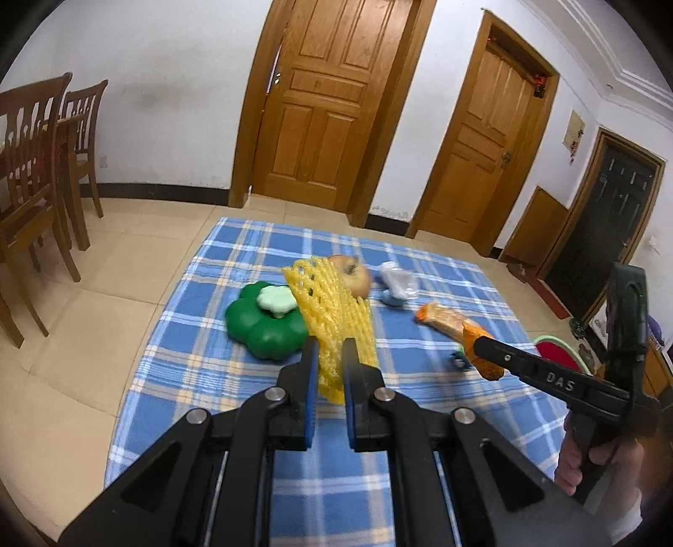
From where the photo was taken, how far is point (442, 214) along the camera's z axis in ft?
6.956

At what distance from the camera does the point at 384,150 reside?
1.539 metres

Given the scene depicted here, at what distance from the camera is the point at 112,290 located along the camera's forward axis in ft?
2.723

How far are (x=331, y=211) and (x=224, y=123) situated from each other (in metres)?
1.042

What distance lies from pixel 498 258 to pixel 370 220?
147.2cm

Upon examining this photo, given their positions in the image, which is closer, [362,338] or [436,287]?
[362,338]

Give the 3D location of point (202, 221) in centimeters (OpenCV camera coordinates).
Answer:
(-81.7, -35.3, 143.0)

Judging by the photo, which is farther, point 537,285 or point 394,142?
point 537,285

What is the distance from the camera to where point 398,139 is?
4.888ft

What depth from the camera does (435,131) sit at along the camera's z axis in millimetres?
1460

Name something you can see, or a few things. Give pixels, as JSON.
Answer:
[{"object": "yellow foam net", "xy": [332, 312]}]

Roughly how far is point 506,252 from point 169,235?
2.854m

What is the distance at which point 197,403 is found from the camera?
16.9 centimetres

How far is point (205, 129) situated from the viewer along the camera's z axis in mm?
1289

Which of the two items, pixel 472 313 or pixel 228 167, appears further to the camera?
pixel 228 167

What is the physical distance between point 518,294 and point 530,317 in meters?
0.310

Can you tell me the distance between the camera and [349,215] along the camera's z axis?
6.299ft

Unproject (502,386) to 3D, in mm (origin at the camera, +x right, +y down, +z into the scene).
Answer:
(215, 139, 259)
